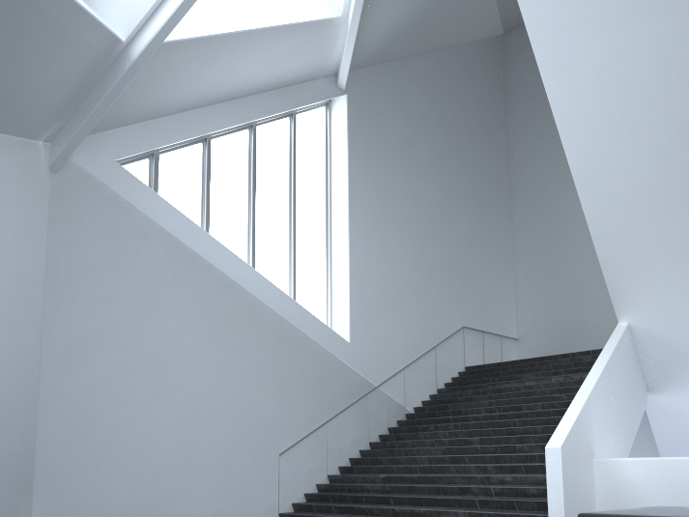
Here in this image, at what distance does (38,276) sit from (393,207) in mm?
10307

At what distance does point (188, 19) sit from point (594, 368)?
8.81 meters

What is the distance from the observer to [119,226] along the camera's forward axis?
568 inches

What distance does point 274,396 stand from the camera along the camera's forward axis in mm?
16776

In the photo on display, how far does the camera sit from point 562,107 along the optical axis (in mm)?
13614

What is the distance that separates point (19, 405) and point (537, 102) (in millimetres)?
19271

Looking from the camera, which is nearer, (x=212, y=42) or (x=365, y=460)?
(x=212, y=42)

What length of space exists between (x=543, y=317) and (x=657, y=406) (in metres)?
7.16

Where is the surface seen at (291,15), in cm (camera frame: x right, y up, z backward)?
(-96, 446, -1613)

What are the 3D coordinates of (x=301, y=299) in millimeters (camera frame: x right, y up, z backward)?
(-923, -894, -18847)

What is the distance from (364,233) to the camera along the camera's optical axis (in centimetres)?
2008

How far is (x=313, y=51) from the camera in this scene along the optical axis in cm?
1789

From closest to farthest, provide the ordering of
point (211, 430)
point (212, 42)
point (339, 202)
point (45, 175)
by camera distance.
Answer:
1. point (45, 175)
2. point (212, 42)
3. point (211, 430)
4. point (339, 202)

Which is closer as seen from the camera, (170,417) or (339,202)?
(170,417)

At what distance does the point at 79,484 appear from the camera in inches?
514

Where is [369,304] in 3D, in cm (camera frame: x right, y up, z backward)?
(59, -108, -1982)

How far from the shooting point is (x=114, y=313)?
14.1 metres

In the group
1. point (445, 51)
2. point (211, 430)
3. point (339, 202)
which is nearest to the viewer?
point (211, 430)

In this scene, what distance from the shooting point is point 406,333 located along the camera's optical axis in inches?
823

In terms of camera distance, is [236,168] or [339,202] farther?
[339,202]

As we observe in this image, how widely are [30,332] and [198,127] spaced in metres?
5.49

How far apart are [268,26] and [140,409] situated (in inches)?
274

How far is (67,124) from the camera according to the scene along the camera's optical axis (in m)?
13.3
